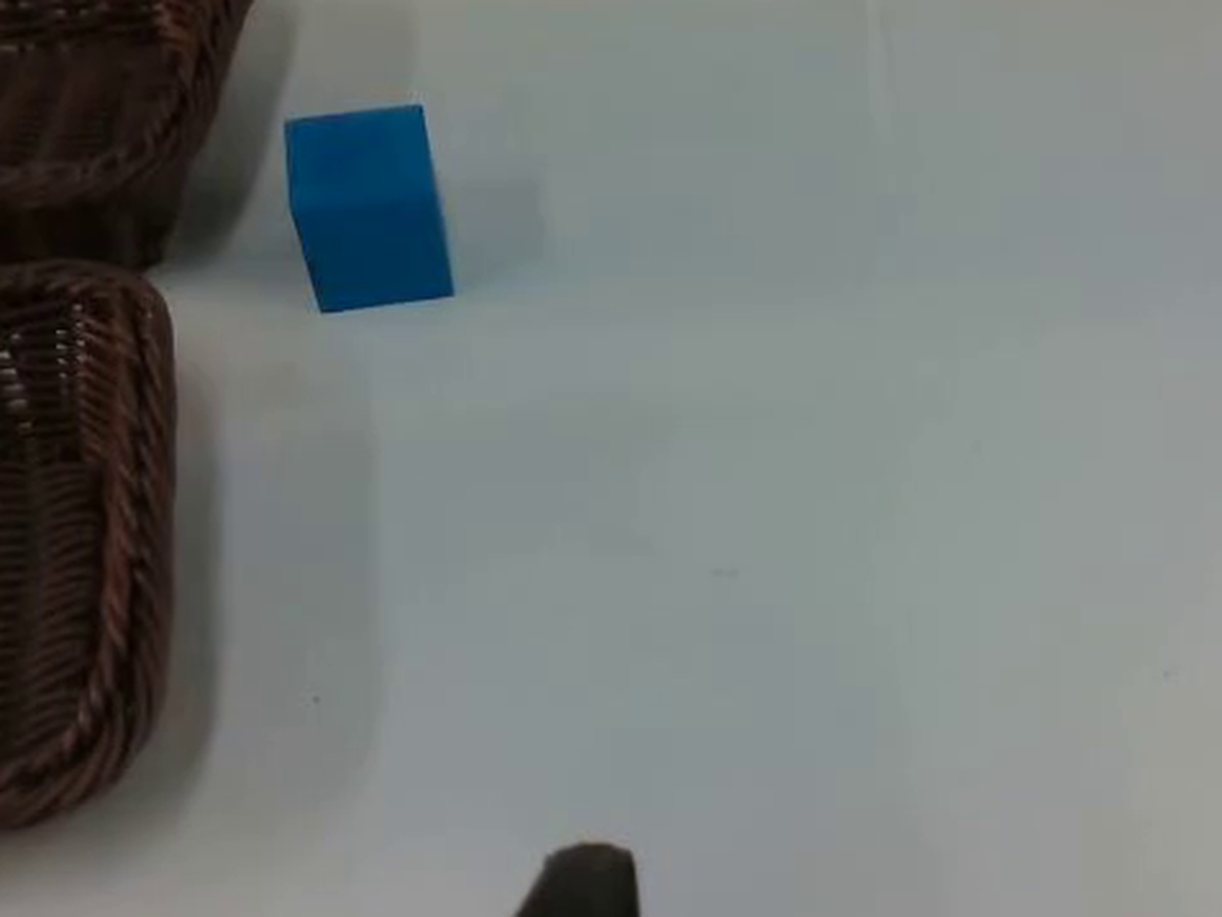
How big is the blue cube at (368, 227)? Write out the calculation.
Physical span ≈ 6.8 cm
Opposite edges: (352, 110), (379, 306)
Span in pixels = √((379 − 352)² + (306 − 110)²) = 198 px
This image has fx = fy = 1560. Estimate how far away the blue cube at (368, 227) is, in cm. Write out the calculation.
Depth = focal length × physical span / span in pixels = 1560 × 6.8 / 198 = 53.6 cm
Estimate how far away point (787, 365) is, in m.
0.544
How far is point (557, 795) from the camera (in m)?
0.436
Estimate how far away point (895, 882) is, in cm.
41.7
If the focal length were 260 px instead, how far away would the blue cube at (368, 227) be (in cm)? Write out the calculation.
Depth = focal length × physical span / span in pixels = 260 × 6.8 / 198 = 8.9 cm
